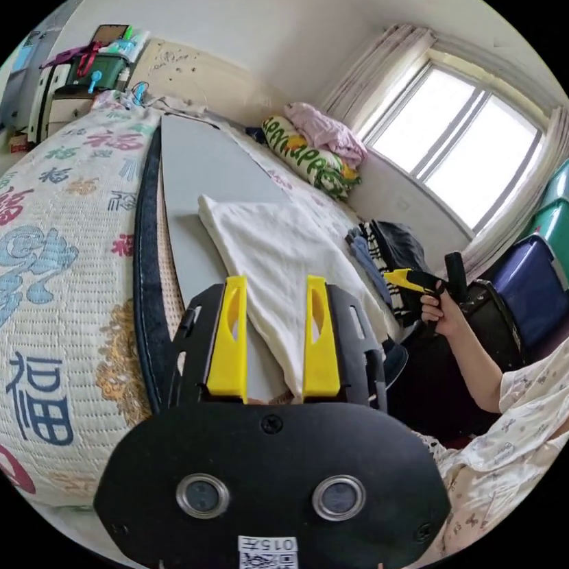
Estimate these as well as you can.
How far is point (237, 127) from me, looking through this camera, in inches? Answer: Depth: 65.3 in.
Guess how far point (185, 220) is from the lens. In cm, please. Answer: About 33.6 cm from the camera.
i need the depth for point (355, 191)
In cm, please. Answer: Point (355, 191) sits about 174.4 cm away.
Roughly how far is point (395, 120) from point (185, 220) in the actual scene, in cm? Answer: The distance is about 262.1 cm.
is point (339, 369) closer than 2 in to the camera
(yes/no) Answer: No
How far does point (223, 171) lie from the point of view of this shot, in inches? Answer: About 23.0 in.
